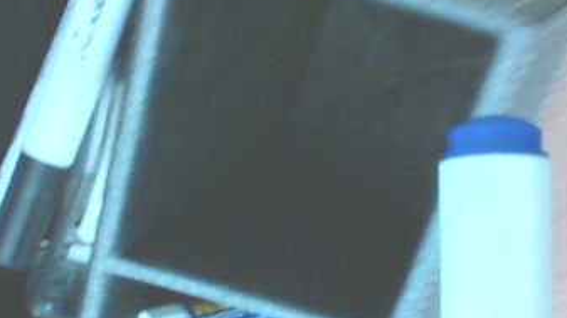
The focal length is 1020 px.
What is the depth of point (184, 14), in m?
0.221
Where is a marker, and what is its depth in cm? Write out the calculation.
Pixel: (22, 204)
Opposite edges: (38, 79), (94, 102)
Apparent size = √((94 - 38)² + (102 - 79)²) = 61 px
Actual size ≈ 1.7 cm
Distance from the camera = focal length · actual size / apparent size = 1020 · 1.7 / 61 = 28.4 cm
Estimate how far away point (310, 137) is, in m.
0.311
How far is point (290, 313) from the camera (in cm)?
24.2
